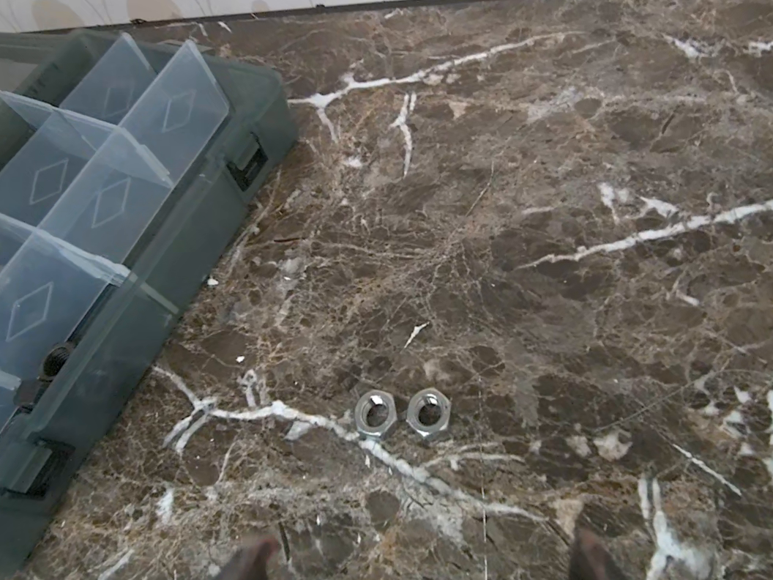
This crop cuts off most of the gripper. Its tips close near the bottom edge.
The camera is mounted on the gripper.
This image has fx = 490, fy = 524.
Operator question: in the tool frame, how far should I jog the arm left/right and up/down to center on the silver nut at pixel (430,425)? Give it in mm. It's 5 mm right and 75 mm down in the gripper's frame.
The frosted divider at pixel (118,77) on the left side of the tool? Yes
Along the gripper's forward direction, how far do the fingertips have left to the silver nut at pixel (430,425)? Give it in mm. It's 125 mm.
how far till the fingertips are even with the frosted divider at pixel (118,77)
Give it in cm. About 30.9 cm, forward only.
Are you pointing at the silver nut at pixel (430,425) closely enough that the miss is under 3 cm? No
